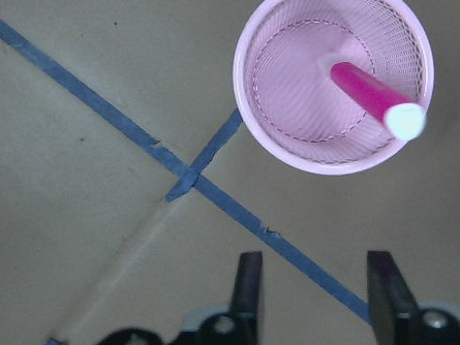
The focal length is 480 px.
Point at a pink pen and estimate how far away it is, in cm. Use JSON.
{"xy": [402, 115], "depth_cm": 18.6}
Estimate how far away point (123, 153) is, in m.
0.313
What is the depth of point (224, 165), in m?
0.314
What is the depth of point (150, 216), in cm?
31.4
